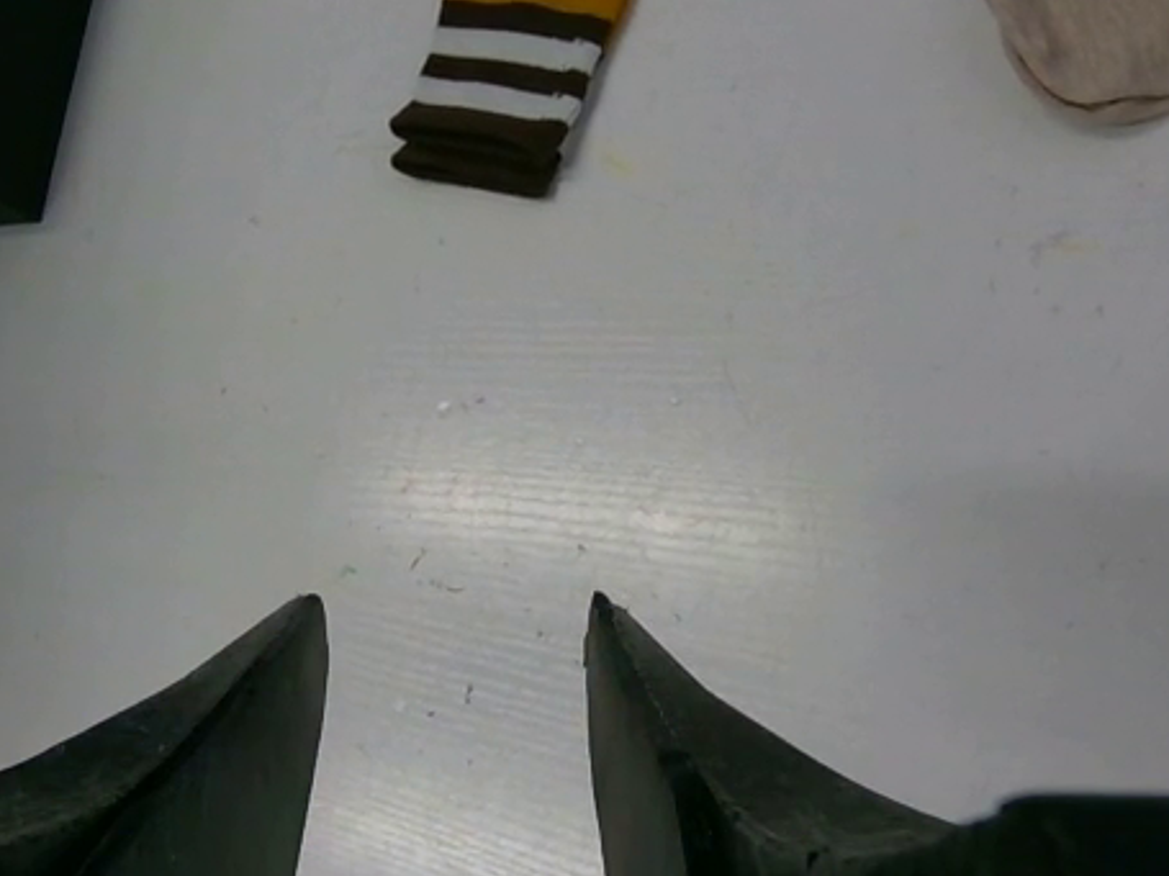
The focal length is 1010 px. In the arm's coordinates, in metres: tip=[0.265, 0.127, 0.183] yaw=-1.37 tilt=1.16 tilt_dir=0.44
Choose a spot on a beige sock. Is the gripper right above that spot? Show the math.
Beige sock: at (1139, 3)
Spot straight below the gripper: (764, 676)
Gap right in the image ≈ 0.116 m
Gap up in the image ≈ 0.180 m
Image right, in the arm's axes = (cos(yaw), sin(yaw)) = (cos(-1.37), sin(-1.37)) = (0.199, -0.980)
Image up, in the arm's axes = (-sin(yaw), cos(yaw)) = (0.980, 0.199)
Move = gap right × image right + gap up × image up = 0.116 × (0.199, -0.980) + 0.180 × (0.980, 0.199) = (0.199, -0.078) m
Target = tip + move = (0.265, 0.127) + (0.199, -0.078) = (0.464, 0.049) m
Distance to move = √(0.199² + (-0.078)²) = 0.214 m
Lined up (within 0.02 m)? 0.214 ≥ 0.02, so no
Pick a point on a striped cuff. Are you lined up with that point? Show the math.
Striped cuff: at (494, 109)
Spot straight below the gripper: (764, 676)
Gap right in the image ≈ -0.082 m
Gap up in the image ≈ 0.207 m
Image right, in the arm's axes = (cos(yaw), sin(yaw)) = (cos(-1.37), sin(-1.37)) = (0.199, -0.980)
Image up, in the arm's axes = (-sin(yaw), cos(yaw)) = (0.980, 0.199)
Move = gap right × image right + gap up × image up = -0.082 × (0.199, -0.980) + 0.207 × (0.980, 0.199) = (0.187, 0.122) m
Target = tip + move = (0.265, 0.127) + (0.187, 0.122) = (0.452, 0.249) m
Distance to move = √(0.187² + 0.122²) = 0.223 m
Lined up (within 0.02 m)? 0.223 ≥ 0.02, so no
